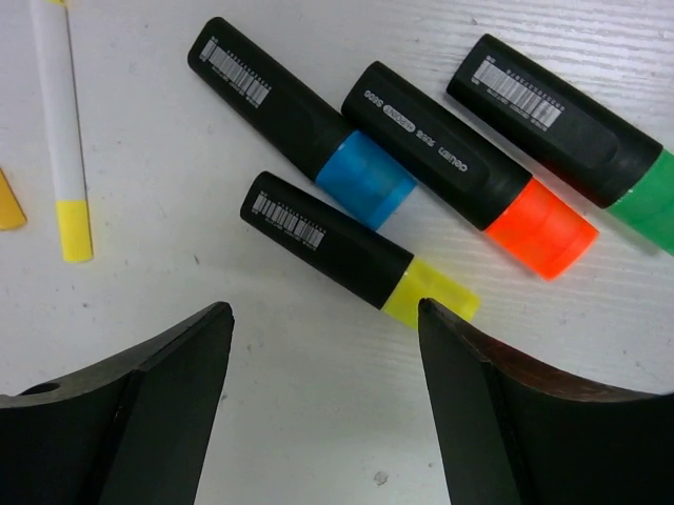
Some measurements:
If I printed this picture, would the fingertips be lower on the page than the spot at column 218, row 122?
yes
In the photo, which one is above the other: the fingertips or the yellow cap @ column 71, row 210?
the yellow cap @ column 71, row 210
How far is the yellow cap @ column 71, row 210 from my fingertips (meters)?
0.14
